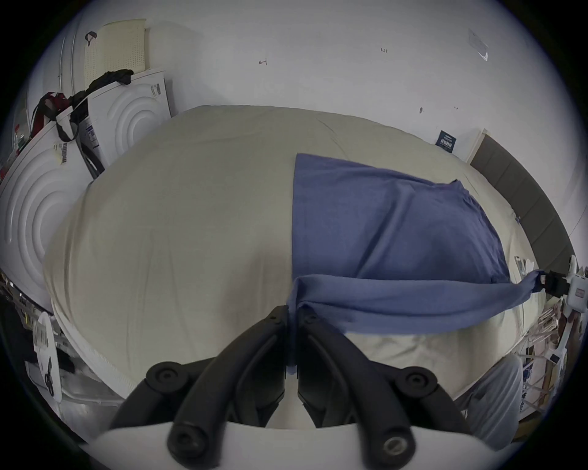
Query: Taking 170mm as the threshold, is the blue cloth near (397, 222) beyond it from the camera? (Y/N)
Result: Y
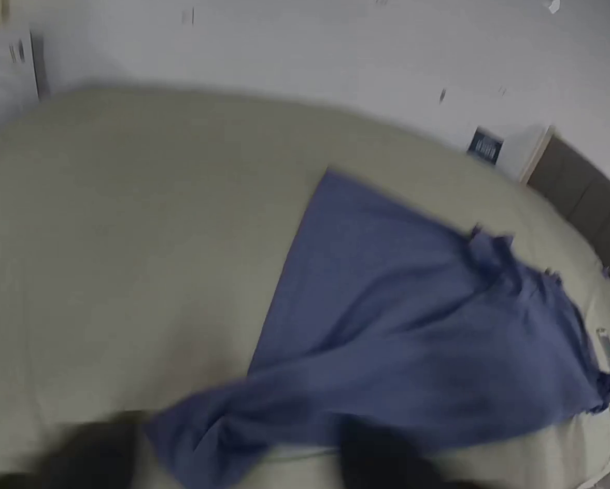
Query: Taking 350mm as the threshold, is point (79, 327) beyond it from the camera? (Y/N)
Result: N
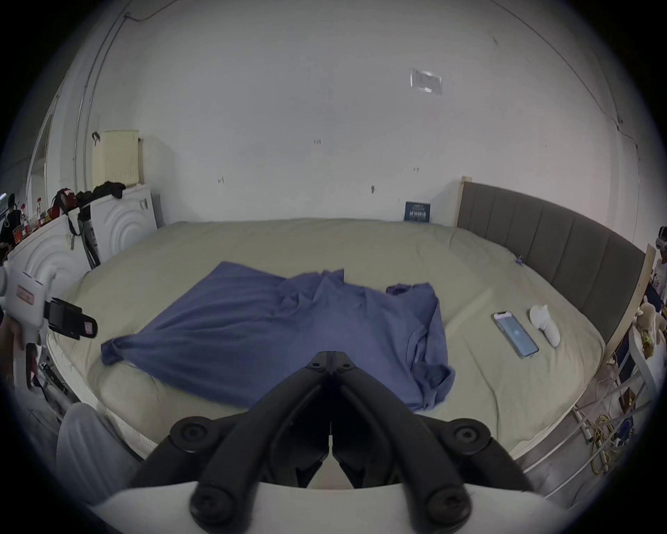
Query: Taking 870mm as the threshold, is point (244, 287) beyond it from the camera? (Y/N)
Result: N
